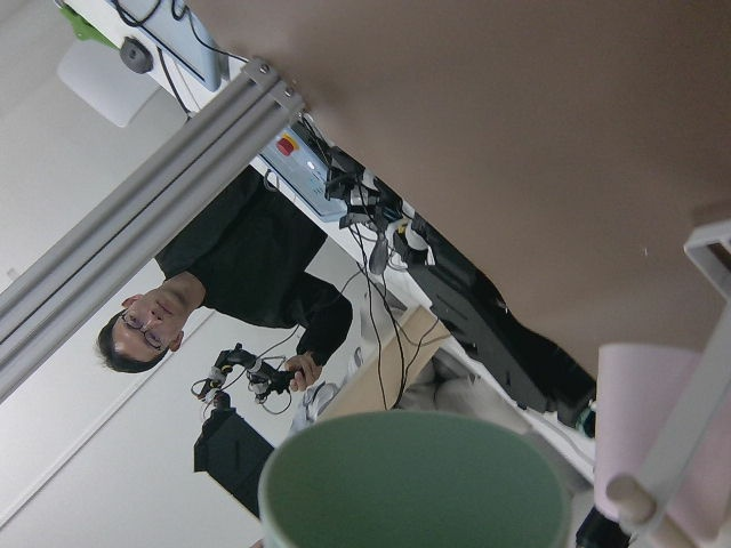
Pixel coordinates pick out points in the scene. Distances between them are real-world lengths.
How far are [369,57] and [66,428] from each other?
2313 millimetres

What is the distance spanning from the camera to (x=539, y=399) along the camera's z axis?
0.645 m

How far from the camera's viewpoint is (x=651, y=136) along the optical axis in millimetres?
293

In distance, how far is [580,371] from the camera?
23.77 inches

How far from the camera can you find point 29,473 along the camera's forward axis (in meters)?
2.149

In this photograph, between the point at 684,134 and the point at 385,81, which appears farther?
the point at 385,81

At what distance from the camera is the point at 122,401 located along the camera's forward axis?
2250 mm

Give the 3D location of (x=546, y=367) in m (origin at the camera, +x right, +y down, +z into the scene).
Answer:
(0.209, 0.104, 0.617)

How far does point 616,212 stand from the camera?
36.1 centimetres

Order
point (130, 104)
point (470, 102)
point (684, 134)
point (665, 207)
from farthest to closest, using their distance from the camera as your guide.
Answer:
point (130, 104) → point (470, 102) → point (665, 207) → point (684, 134)

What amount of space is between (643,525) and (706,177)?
0.189 metres

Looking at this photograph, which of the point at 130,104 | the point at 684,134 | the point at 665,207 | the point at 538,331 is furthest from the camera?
the point at 130,104

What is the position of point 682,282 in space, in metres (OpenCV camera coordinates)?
(0.220, 0.004, 0.369)

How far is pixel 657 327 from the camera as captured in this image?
1.410 ft

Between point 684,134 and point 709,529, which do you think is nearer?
point 709,529

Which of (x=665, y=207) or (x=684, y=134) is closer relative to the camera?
(x=684, y=134)

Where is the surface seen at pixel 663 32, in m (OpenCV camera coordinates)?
(0.137, -0.113, 0.244)

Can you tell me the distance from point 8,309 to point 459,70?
40.8cm

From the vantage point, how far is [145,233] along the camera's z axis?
487 mm

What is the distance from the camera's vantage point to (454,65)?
14.00 inches

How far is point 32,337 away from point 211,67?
1.895ft

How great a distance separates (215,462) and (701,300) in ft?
3.085

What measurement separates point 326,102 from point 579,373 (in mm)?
408
